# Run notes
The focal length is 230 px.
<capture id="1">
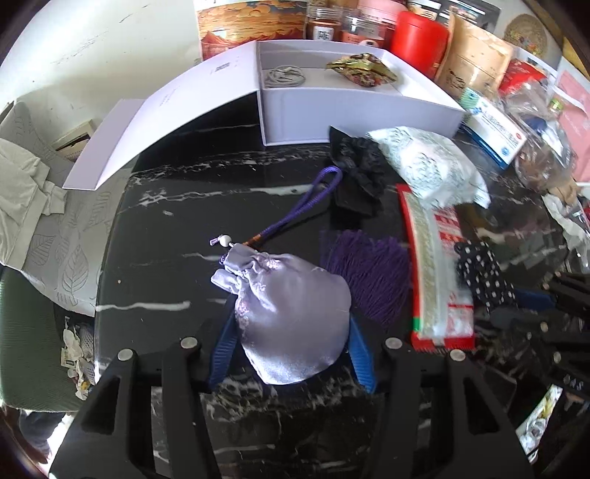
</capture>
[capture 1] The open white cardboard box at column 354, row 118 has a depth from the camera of 18.4cm.
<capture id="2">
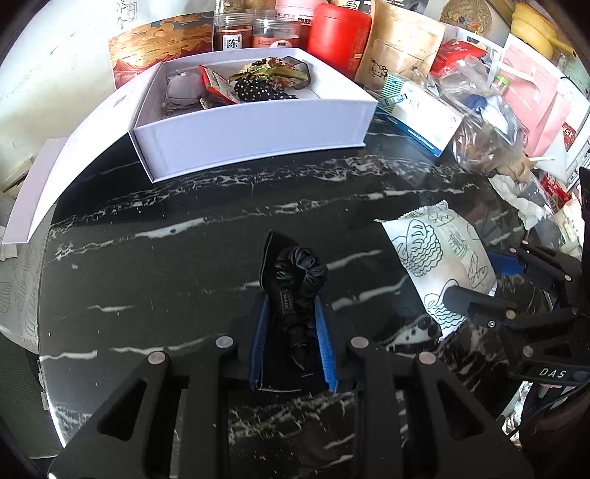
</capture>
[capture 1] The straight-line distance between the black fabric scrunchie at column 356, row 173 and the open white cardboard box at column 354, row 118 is 6.3cm.
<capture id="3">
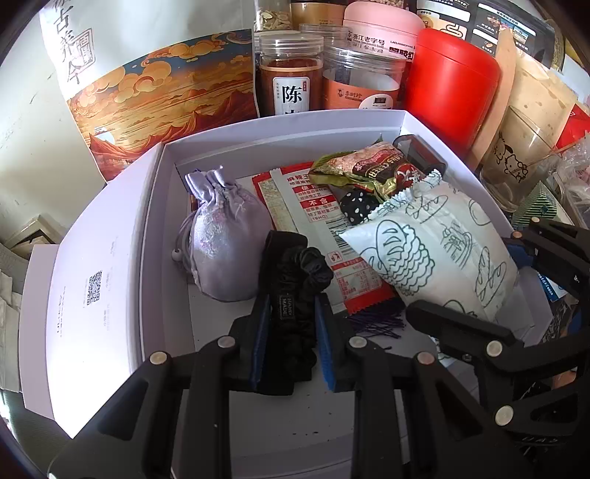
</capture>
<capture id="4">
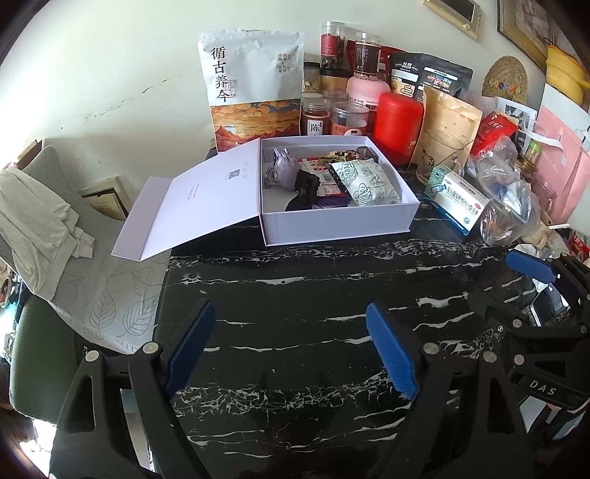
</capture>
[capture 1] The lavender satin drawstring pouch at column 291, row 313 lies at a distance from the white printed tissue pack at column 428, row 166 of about 14.3cm.
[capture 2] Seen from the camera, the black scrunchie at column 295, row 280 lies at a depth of 12.3cm.
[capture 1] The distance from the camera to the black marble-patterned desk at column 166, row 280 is 13.8cm.
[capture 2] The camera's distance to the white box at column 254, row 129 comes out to 17.5cm.
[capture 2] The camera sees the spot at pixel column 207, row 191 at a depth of 17.9cm.
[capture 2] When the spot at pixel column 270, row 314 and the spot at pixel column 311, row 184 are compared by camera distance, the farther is the spot at pixel column 311, row 184.
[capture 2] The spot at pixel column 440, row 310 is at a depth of 12.6cm.
